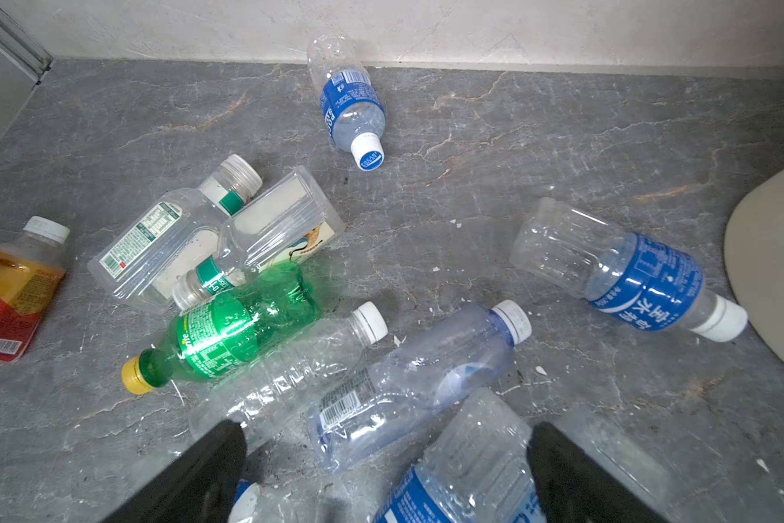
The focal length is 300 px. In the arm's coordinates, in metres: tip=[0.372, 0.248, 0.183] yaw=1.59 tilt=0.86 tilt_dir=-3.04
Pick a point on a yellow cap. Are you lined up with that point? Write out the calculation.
Yellow cap: at (138, 387)
Going straight down, the gripper lands at: (399, 414)
Error right in the image: about -0.213 m
Error up in the image: about 0.019 m
Image right, in the arm's axes = (cos(yaw), sin(yaw)) = (cos(1.59), sin(1.59)) = (-0.019, 1.000)
Image up, in the arm's axes = (-sin(yaw), cos(yaw)) = (-1.000, -0.019)
Move = error right * image right + error up * image up = -0.213 * (-0.019, 1.000) + 0.019 * (-1.000, -0.019) = (-0.015, -0.213) m
New position = tip + move = (0.372, 0.248) + (-0.015, -0.213) = (0.357, 0.035) m
Distance to move = sqrt((-0.015)^2 + (-0.213)^2) = 0.214 m
Lined up (within 0.02 m)? 0.214 >= 0.02, so no
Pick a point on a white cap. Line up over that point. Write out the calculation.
White cap: at (509, 312)
Going straight down, the gripper lands at: (399, 414)
Error right in the image: about 0.087 m
Error up in the image: about 0.067 m
Image right, in the arm's axes = (cos(yaw), sin(yaw)) = (cos(1.59), sin(1.59)) = (-0.019, 1.000)
Image up, in the arm's axes = (-sin(yaw), cos(yaw)) = (-1.000, -0.019)
Move = error right * image right + error up * image up = 0.087 * (-0.019, 1.000) + 0.067 * (-1.000, -0.019) = (-0.069, 0.086) m
New position = tip + move = (0.372, 0.248) + (-0.069, 0.086) = (0.303, 0.334) m
Distance to move = sqrt((-0.069)^2 + 0.086^2) = 0.110 m
Lined up before the move (within 0.02 m)? 0.110 >= 0.02, so no
